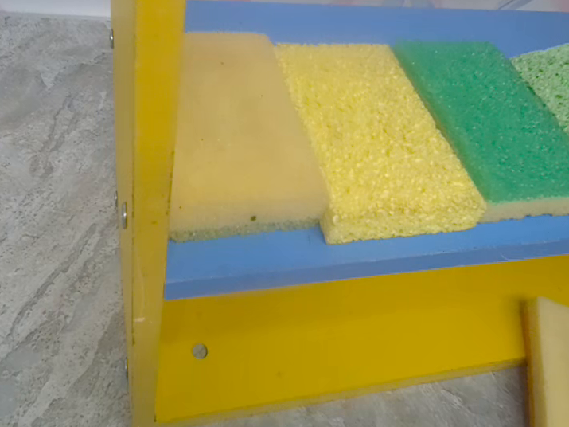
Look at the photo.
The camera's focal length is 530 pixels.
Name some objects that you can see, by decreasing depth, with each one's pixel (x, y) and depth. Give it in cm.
- yellow sponge: [388, 170], 24.7 cm
- yellow sponge: [245, 162], 22.8 cm

